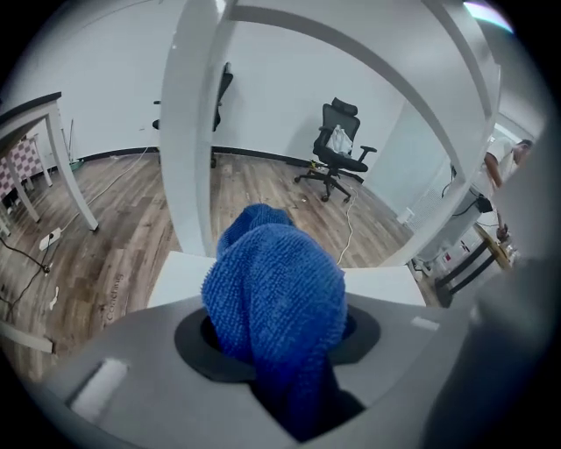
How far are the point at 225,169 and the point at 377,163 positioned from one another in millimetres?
2786

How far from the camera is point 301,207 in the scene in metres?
1.094

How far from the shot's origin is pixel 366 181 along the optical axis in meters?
2.426

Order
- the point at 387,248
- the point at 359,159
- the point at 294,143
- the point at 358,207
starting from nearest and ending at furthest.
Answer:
the point at 387,248 < the point at 359,159 < the point at 358,207 < the point at 294,143

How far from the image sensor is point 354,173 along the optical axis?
8.505ft

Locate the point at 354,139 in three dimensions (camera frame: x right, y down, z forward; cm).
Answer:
(132.8, -141.5, 187.3)

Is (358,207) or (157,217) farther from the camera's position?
(358,207)

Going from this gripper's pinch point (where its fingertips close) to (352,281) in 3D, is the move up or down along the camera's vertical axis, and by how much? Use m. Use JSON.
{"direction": "down", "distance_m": 0.025}

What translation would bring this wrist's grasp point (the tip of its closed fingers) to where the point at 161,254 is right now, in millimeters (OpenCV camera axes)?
(-552, 102, 384)

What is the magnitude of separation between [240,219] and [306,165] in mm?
2298

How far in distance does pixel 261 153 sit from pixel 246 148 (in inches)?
8.96

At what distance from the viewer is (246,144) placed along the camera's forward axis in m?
1.693

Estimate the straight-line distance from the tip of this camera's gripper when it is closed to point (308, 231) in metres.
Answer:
0.797

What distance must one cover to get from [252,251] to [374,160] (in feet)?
10.453

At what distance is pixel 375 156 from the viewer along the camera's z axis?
2134 mm

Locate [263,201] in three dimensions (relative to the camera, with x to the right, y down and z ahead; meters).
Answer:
(-0.110, -0.160, 1.013)

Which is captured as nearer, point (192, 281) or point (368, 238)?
point (192, 281)

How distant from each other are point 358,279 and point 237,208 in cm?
82.9

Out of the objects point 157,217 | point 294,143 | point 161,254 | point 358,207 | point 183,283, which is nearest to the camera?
point 183,283

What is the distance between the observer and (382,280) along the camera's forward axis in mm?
162

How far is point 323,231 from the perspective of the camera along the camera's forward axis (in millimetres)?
925

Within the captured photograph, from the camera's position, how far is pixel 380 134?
182.6cm

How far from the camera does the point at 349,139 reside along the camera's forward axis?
130.9cm

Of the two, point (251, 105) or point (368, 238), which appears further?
point (251, 105)

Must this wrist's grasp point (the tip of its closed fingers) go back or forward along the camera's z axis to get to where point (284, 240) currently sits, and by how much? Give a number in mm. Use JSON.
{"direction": "back", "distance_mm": 47}

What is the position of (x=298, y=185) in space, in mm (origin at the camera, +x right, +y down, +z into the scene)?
(231, -401, 1416)

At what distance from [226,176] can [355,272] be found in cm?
126.5
